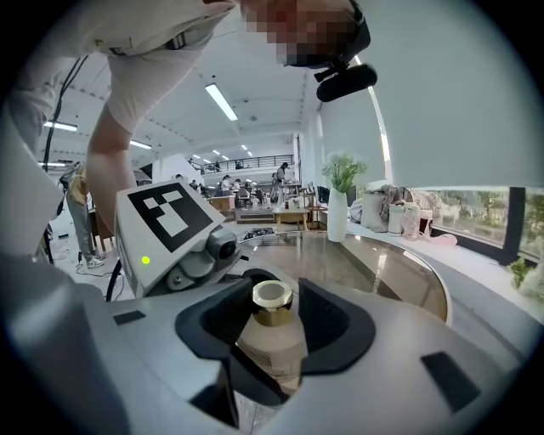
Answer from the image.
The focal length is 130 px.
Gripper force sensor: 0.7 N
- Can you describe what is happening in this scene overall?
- A person wearing a head-mounted device leans over a gripper whose dark jaws are around a gold-coloured object with a hexagonal top. Behind it are a round glossy table, a white vase of greenery and a windowsill with various items. Further back, other people are in a large, bright room.
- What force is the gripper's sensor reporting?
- The gripper's force sensor reports 0.7 N.
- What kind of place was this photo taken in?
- A large, bright indoor workspace
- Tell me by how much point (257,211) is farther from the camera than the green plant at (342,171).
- 3.94 m
